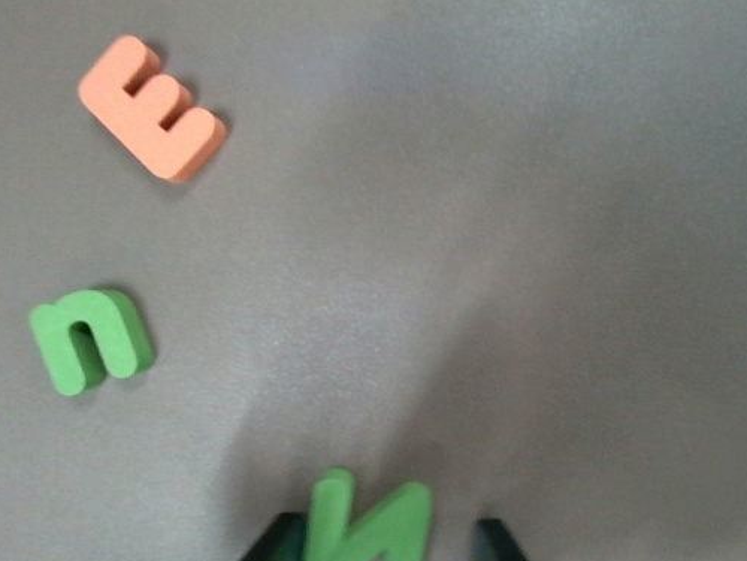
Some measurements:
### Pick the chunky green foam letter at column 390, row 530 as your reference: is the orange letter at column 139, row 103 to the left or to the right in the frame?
left

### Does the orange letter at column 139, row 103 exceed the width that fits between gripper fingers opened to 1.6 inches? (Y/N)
N

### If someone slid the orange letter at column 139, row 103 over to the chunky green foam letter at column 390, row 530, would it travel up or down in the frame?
down

